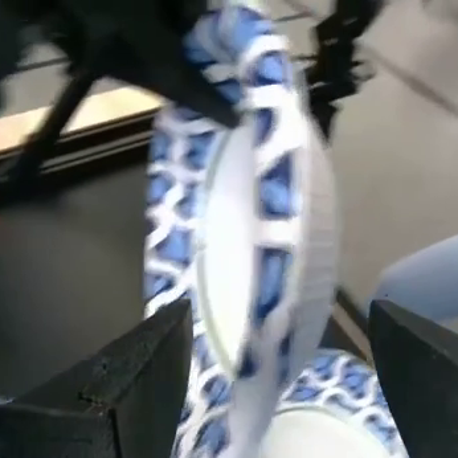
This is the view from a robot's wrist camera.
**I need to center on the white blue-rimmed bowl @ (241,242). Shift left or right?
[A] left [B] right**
[A] left

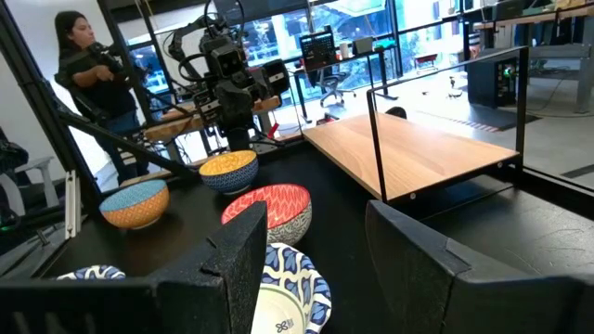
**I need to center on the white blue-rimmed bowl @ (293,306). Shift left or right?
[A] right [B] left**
[B] left

